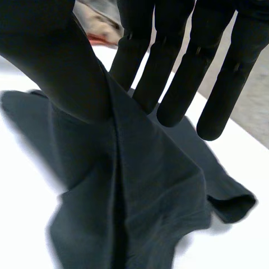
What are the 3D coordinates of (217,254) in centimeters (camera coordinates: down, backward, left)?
(16.4, -29.7, -11.3)

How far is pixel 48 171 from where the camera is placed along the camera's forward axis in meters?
0.298

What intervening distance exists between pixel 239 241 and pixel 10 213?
316mm

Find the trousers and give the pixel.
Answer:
(148,190)

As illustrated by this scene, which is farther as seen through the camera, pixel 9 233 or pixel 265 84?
pixel 265 84

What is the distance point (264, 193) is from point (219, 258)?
22.0cm

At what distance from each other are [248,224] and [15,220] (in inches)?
13.69

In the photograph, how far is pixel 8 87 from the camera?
0.397 metres

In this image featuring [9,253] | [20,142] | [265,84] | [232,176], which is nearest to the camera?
[9,253]

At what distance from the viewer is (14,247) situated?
228 millimetres

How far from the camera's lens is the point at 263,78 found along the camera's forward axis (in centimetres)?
60.8

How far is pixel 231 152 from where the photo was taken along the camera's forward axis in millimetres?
521

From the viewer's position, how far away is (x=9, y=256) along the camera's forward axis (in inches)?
8.72

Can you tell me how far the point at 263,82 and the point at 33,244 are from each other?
0.657 metres

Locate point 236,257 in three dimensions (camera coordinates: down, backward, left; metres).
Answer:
(0.173, -0.305, -0.143)

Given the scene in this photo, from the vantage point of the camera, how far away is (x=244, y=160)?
51.4 cm

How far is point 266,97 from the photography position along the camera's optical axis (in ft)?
2.021

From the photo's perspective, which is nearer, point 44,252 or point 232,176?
point 44,252
